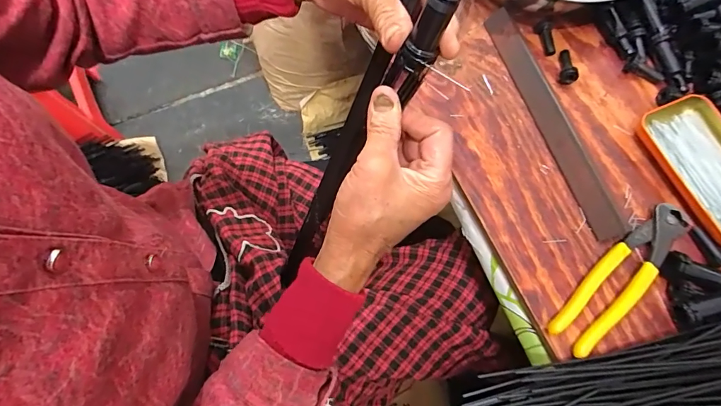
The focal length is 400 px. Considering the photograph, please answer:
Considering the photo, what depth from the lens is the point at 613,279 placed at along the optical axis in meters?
0.358

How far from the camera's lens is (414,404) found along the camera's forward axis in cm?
87.7

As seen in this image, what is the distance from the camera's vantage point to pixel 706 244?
362mm

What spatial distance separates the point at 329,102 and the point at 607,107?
92.2 centimetres

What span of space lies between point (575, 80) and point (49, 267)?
47.3cm

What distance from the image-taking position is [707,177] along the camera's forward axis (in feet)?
1.291

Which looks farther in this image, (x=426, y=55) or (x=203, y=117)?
(x=203, y=117)

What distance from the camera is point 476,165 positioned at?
0.397 meters

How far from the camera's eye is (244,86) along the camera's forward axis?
1357 millimetres

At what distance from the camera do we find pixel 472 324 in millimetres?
461

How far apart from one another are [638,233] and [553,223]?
7.5 centimetres

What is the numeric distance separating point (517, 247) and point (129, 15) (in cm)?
38.1

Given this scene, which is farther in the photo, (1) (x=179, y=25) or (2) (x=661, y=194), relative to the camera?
(2) (x=661, y=194)

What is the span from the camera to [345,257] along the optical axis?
0.264 metres

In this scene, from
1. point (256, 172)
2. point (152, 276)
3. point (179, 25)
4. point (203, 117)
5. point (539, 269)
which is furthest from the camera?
point (203, 117)

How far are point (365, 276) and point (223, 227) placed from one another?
0.234 meters

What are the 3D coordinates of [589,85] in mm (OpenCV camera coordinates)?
(246, -126, 429)

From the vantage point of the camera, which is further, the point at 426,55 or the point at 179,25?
the point at 179,25

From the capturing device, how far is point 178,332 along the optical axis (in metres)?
0.278

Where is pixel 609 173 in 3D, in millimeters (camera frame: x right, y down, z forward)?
(246, -29, 395)

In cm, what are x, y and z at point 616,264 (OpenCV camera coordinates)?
(22.8, 5.4, 35.6)

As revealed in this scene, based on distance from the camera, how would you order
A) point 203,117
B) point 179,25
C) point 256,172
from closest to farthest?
point 179,25 < point 256,172 < point 203,117

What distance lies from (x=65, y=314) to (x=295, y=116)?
1.180 m
